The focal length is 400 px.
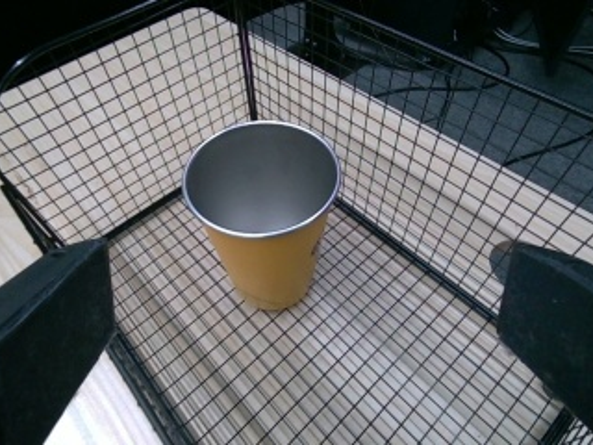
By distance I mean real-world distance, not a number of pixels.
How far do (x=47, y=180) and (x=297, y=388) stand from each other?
0.310 meters

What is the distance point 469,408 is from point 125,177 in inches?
13.34

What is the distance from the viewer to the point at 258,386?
262 millimetres

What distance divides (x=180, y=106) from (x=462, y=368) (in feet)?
1.204

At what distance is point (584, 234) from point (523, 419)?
0.161 m

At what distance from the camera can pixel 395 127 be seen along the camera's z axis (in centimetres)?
40.9

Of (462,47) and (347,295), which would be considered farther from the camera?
(462,47)

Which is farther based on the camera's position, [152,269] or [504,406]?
[152,269]

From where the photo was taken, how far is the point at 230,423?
9.82 inches

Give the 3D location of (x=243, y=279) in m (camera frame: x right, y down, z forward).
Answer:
(-0.033, 0.035, 0.246)

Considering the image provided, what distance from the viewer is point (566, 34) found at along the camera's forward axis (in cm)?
134.2

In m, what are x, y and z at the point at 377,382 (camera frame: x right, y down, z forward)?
(0.051, 0.103, 0.263)

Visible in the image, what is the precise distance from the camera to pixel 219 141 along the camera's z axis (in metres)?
0.241

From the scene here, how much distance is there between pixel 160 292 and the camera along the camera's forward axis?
30.3 cm

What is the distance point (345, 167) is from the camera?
37.9 centimetres

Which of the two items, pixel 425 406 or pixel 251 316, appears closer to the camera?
pixel 425 406

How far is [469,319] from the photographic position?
11.45 inches

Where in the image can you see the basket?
(104,119)
